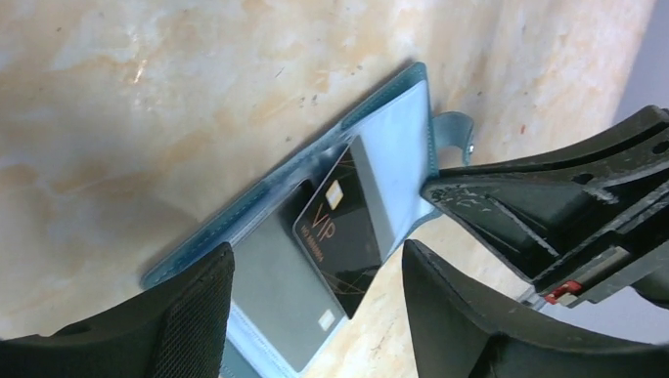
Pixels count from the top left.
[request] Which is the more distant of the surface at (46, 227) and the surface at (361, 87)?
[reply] The surface at (361, 87)
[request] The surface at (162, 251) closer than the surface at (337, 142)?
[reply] Yes
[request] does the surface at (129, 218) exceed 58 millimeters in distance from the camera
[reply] Yes
